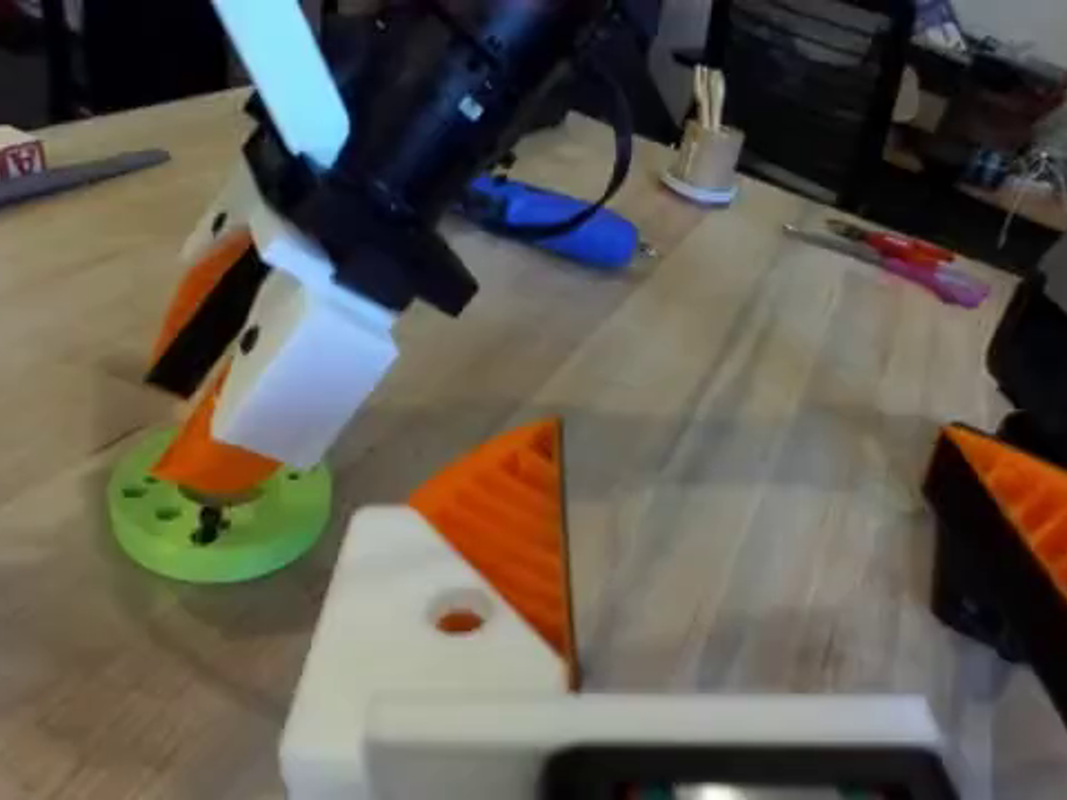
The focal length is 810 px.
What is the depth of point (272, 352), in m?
0.24
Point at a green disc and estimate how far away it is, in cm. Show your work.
Pixel: (274, 523)
Endpoints: (107, 488), (317, 538)
Apparent size = √((317 - 107)² + (538 - 488)²) = 216 px
True size ≈ 8.5 cm
Distance from the camera = focal length × true size / apparent size = 810 × 8.5 / 216 = 31.9 cm
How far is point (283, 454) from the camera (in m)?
0.26
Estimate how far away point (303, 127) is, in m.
0.24
